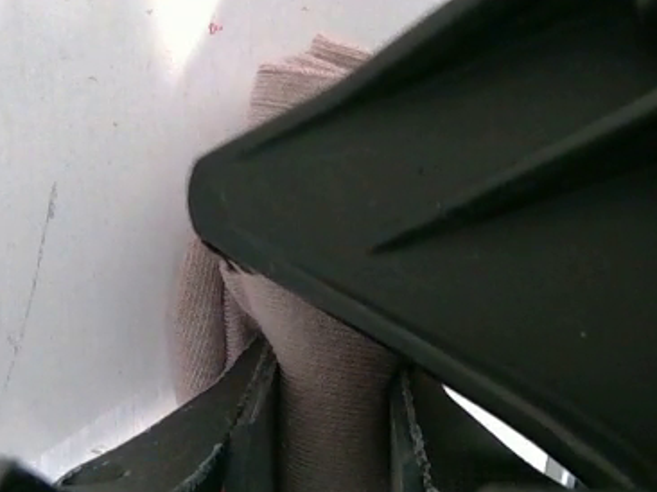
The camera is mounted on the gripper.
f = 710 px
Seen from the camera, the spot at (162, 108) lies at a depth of 0.127 m.
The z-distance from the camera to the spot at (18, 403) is 0.124 m.
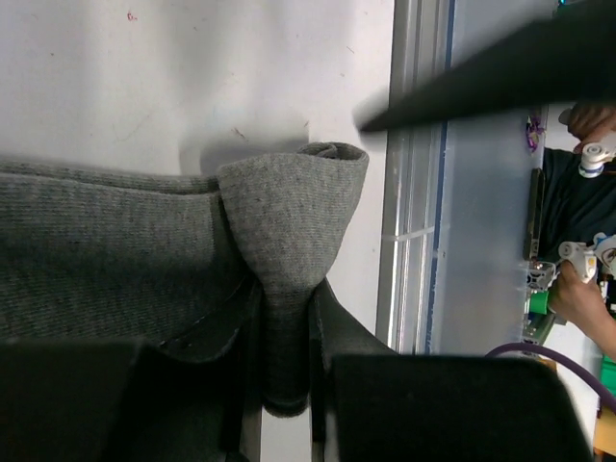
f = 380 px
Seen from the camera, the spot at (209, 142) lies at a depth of 0.131 m.
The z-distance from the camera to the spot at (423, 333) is 0.297 m.
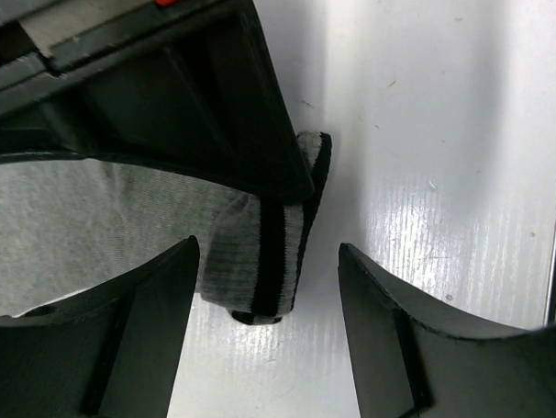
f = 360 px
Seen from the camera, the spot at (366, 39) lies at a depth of 0.160 m.
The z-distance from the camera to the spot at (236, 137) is 0.117 m.
